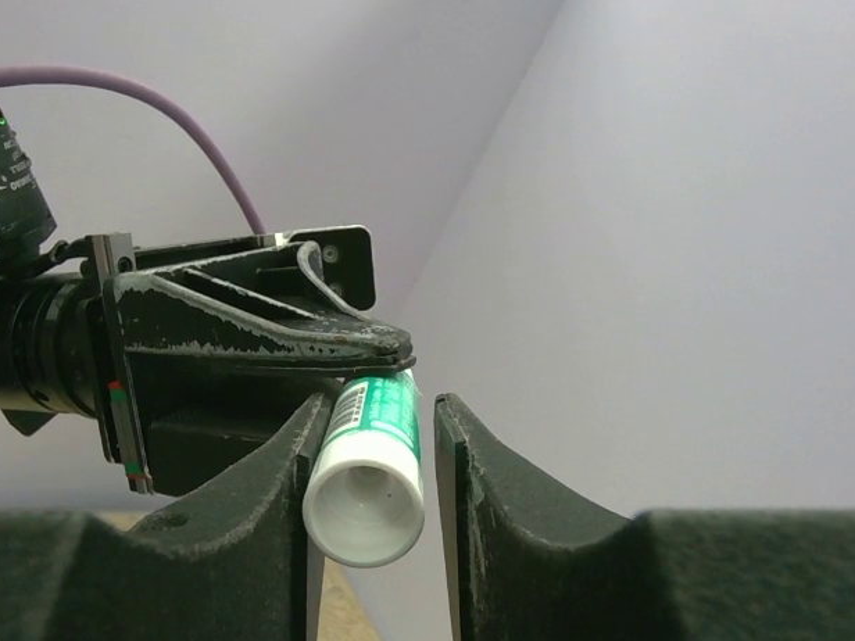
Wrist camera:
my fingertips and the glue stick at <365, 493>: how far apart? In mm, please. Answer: The glue stick at <365, 493> is 48 mm away.
